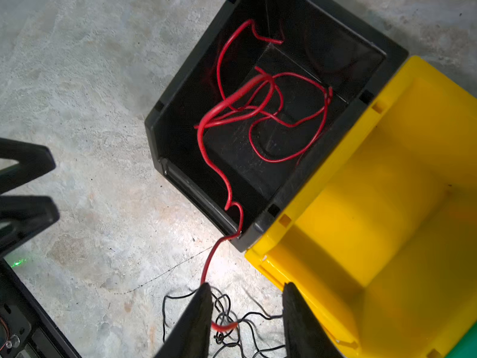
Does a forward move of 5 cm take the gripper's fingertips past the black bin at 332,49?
No
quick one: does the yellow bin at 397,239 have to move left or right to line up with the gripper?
left
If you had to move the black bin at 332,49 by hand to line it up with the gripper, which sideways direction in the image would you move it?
left
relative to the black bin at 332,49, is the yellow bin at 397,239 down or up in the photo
down
